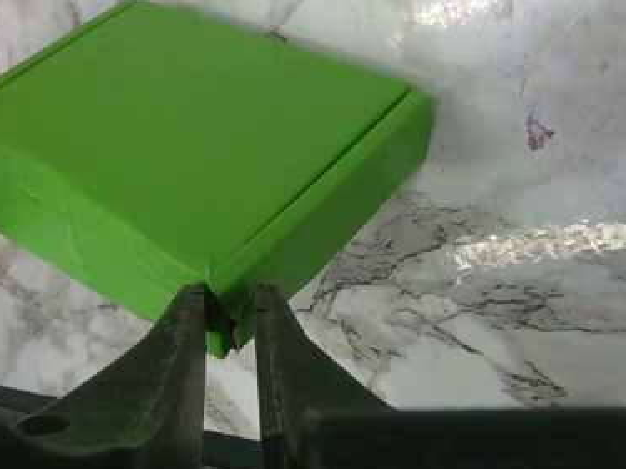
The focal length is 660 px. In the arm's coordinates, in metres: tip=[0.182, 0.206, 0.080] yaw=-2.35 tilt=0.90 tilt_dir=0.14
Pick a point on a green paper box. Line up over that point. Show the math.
Green paper box: pixel (169, 149)
Where the gripper would land: (304, 268)
Offset right in the picture ≈ -0.040 m
Offset up in the picture ≈ 0.025 m
Picture right, in the arm's axes = (cos(yaw), sin(yaw)) = (cos(-2.35), sin(-2.35)) = (-0.703, -0.711)
Picture up, in the arm's axes = (-sin(yaw), cos(yaw)) = (0.711, -0.703)
Move = offset right × picture right + offset up × picture up = -0.040 × (-0.703, -0.711) + 0.025 × (0.711, -0.703) = (0.046, 0.011) m
Target = tip + move = (0.182, 0.206) + (0.046, 0.011) = (0.228, 0.217) m
Distance to move = √(0.046² + 0.011²) = 0.047 m
Already lined up (within 0.02 m)? 0.047 ≥ 0.02, so no
